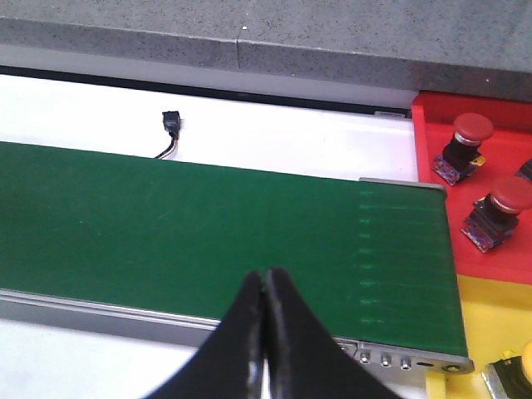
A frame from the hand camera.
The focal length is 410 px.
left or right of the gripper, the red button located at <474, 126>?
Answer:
right
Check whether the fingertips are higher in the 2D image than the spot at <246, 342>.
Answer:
yes
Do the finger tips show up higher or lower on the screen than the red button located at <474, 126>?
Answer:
lower
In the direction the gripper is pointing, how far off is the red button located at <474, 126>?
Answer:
0.309 m
